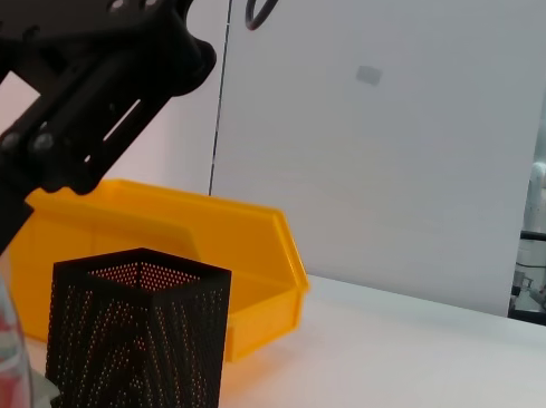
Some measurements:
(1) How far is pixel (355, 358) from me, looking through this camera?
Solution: about 588 millimeters
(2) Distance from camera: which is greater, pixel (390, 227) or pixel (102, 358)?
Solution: pixel (390, 227)
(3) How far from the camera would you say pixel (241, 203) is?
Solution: about 585 millimeters
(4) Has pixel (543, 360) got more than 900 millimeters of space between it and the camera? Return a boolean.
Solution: false
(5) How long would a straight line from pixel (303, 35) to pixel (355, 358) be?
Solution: about 428 millimeters
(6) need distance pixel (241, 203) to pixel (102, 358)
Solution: about 252 millimeters
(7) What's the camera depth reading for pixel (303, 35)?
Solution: about 842 millimeters
